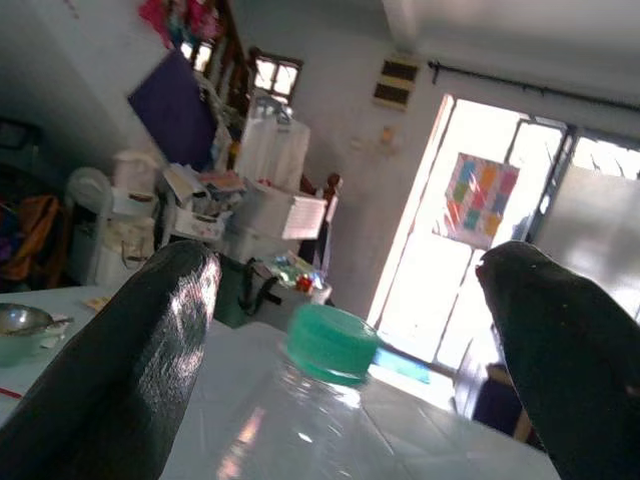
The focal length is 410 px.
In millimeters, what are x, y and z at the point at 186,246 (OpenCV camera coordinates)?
(-29, 1, 88)

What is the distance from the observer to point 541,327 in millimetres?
73

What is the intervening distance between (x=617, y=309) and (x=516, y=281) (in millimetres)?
19

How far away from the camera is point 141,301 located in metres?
0.07

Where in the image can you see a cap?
(330, 345)

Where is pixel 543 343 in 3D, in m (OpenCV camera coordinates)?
(0.040, 0.018, 0.072)

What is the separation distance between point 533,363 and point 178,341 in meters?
0.07

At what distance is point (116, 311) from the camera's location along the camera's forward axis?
2.56 inches

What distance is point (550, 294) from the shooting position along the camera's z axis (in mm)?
73

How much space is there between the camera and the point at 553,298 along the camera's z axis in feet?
0.24

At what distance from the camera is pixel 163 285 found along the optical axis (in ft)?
0.23

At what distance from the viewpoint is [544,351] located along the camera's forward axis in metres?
0.07

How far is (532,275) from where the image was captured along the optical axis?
0.264 feet
